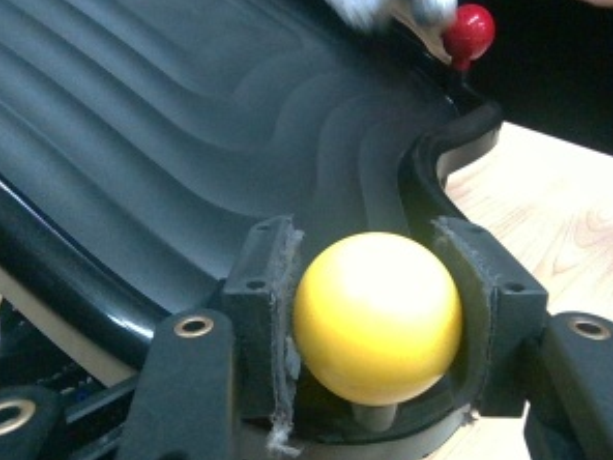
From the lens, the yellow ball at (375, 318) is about 8 cm away.
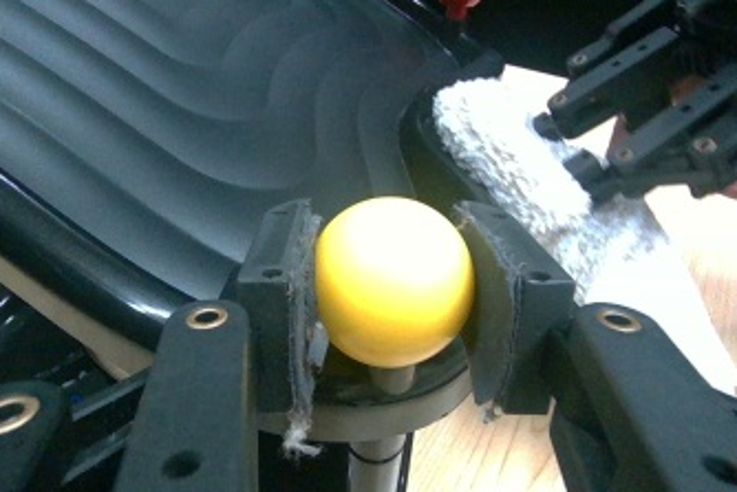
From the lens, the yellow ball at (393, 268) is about 8 cm away.
